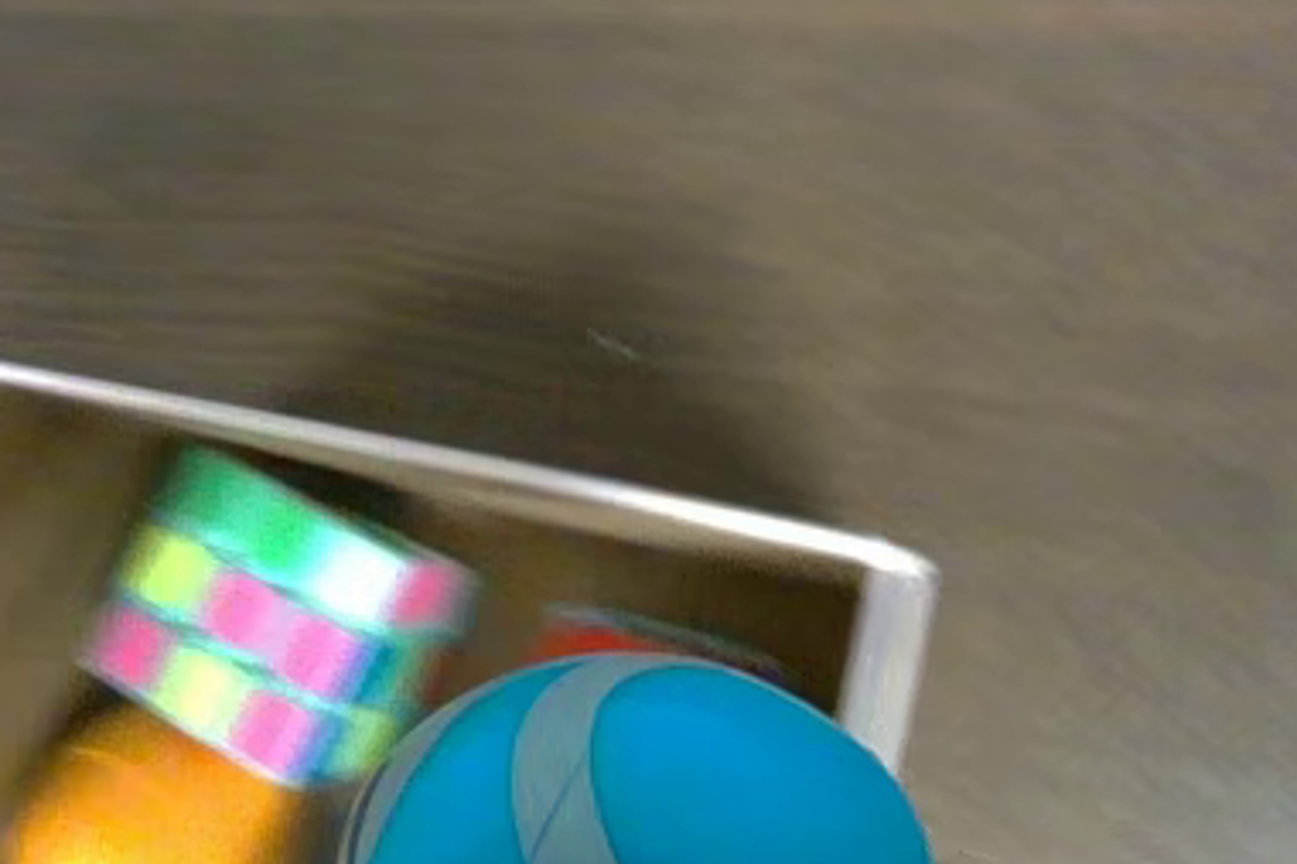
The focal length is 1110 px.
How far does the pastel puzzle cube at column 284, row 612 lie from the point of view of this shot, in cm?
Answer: It's 23.7 cm away.
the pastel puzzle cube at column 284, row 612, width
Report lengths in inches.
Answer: It measures about 2.9 in.
